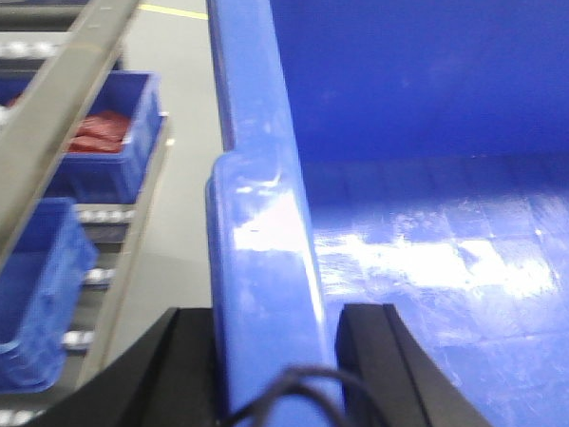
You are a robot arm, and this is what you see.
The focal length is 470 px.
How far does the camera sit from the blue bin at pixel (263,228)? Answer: 11.0 cm
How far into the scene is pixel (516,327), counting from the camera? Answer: 28.7 cm
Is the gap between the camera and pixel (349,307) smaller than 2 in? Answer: no
